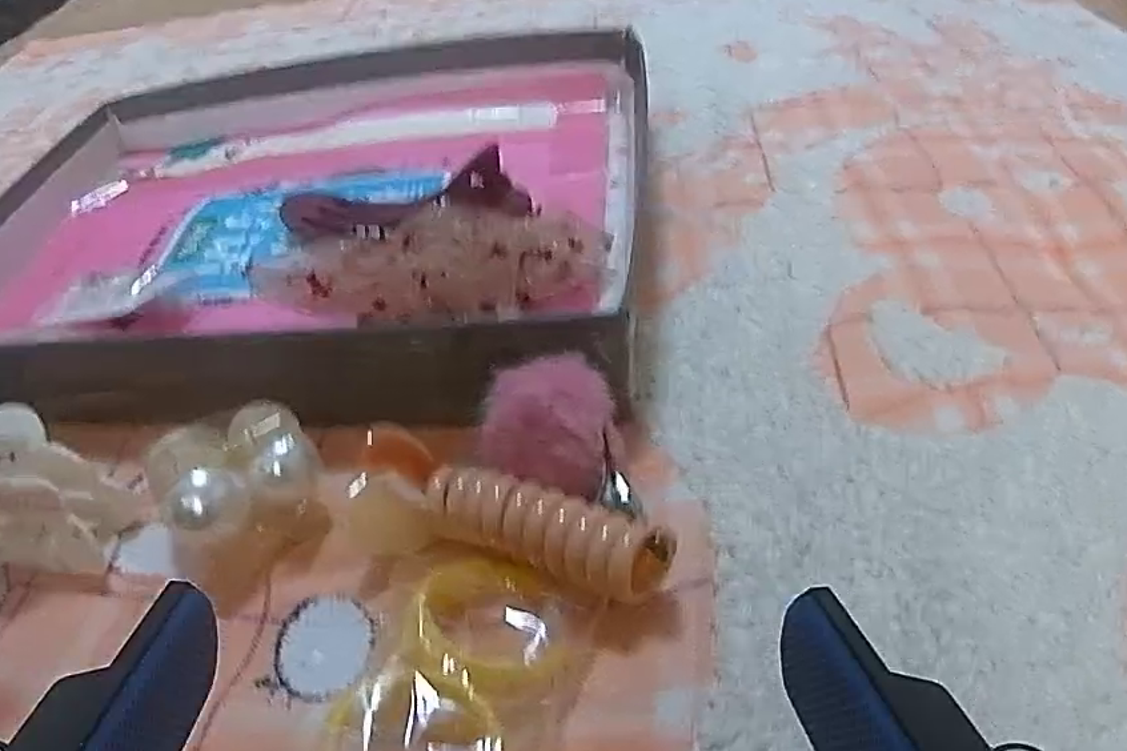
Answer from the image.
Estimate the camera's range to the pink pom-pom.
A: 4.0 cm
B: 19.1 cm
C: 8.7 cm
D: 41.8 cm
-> B
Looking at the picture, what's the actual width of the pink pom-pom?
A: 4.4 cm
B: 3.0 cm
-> B
